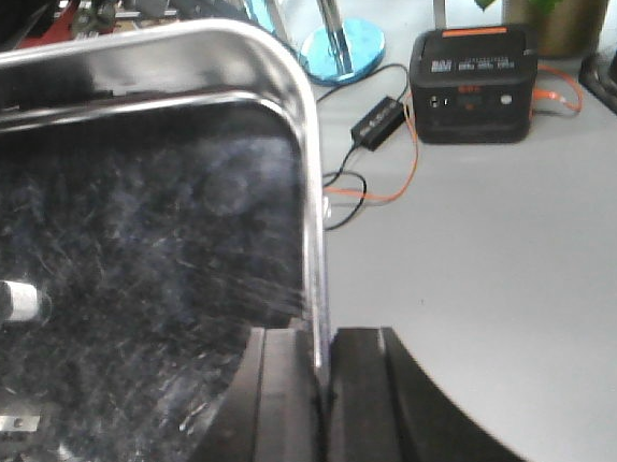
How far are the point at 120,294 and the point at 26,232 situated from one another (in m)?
0.05

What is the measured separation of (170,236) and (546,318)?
0.97 m

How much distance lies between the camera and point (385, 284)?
1.10m

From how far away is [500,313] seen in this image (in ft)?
3.34

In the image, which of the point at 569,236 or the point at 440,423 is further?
the point at 569,236

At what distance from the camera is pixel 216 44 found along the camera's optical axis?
178 millimetres

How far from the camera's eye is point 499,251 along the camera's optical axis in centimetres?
111.4

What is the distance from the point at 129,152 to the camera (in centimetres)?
21.0

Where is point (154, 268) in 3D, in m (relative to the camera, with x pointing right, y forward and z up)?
(-0.057, 0.198, -0.014)

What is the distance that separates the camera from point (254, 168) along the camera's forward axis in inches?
7.72

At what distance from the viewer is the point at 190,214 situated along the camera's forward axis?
0.20 m

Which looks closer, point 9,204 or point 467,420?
point 467,420

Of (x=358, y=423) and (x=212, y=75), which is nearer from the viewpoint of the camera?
(x=358, y=423)

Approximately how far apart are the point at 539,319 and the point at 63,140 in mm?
981

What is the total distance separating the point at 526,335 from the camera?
100.0 cm

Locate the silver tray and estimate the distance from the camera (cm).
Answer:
(131, 226), 20.3 cm

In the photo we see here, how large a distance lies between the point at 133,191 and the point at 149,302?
0.145 ft

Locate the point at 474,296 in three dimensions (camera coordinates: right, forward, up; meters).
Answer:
(0.325, 1.034, -0.127)
